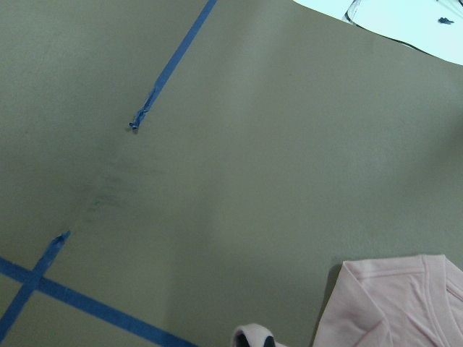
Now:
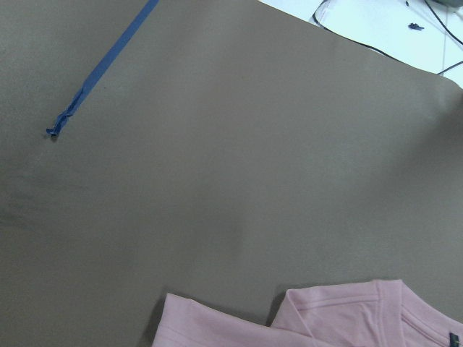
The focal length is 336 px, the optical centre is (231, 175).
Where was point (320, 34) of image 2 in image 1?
[356, 32]
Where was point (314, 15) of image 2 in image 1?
[346, 14]
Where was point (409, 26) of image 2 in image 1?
[439, 20]
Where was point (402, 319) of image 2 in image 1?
[447, 290]
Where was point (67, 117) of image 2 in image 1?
[144, 113]
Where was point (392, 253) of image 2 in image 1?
[435, 231]
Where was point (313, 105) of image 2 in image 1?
[357, 99]
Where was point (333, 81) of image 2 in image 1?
[374, 76]
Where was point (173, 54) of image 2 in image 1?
[229, 56]
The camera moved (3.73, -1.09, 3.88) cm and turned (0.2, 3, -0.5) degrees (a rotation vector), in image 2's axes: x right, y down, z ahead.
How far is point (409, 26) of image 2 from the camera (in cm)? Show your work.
Same point in image 1: (439, 20)
Lens distortion: small
Corrected for the turn = (439, 20) rotated by (-0.2, -3, 0.5) degrees = (416, 28)
Parallax in x = 416 − 409 = 7 px, too small to triangulate
Estimated depth ≈ 60.2 cm
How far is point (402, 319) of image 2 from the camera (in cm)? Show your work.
Same point in image 1: (447, 290)
Lens distortion: small
Corrected for the turn = (447, 290) rotated by (-0.2, -3, 0.5) degrees = (422, 289)
Parallax in y = 289 − 319 = -30 px
Pixels from centre = 289 − 175 = 114 px
Depth = (focal length × move down − pixels from centre × move ahead) / parallax = (336 × (-1.09) − 114 × 3.88) / (-30) = (-366.24 − 442.32) / (-30) = -808.56 / (-30) = 27.0 cm
